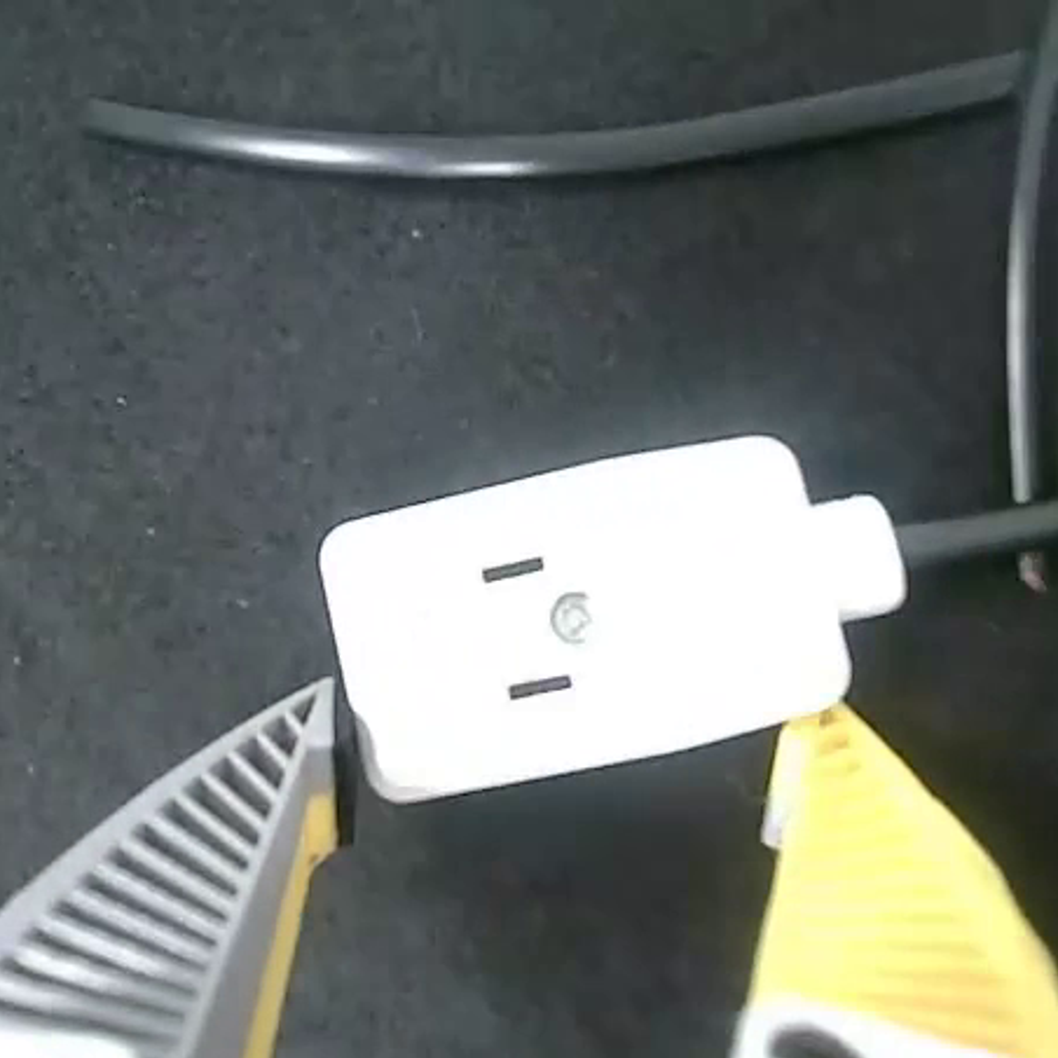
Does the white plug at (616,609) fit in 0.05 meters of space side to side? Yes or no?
Yes
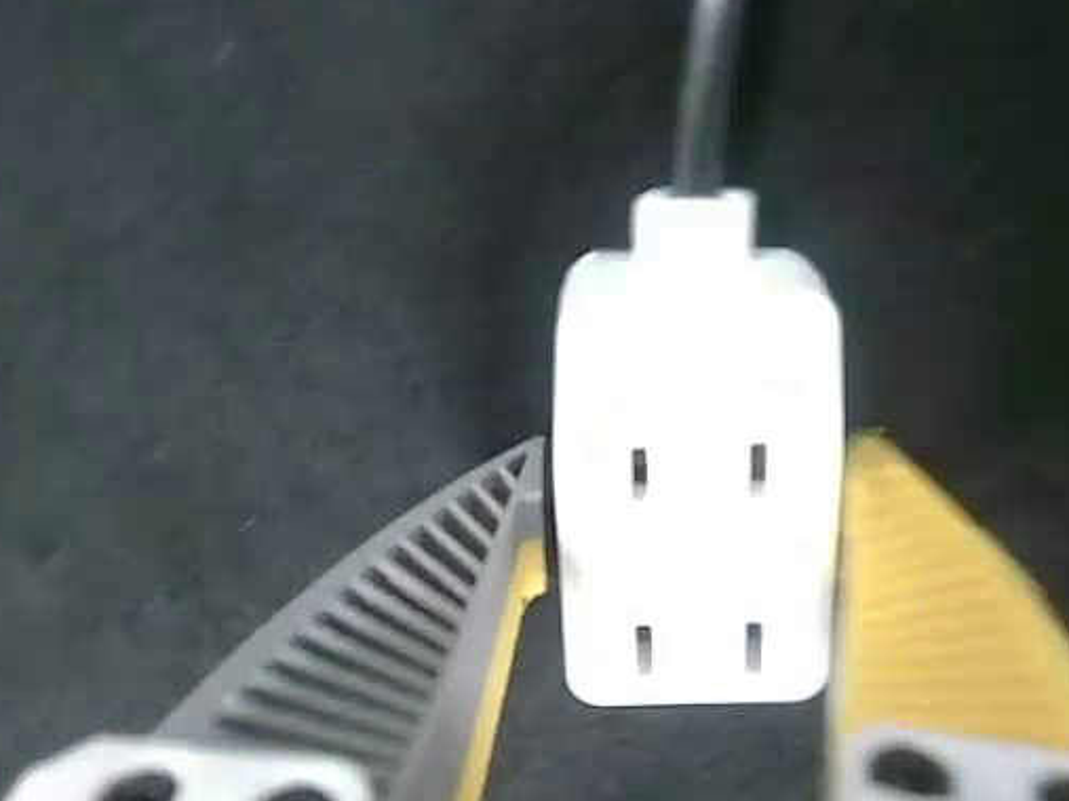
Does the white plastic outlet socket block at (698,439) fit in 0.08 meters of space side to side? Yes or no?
Yes
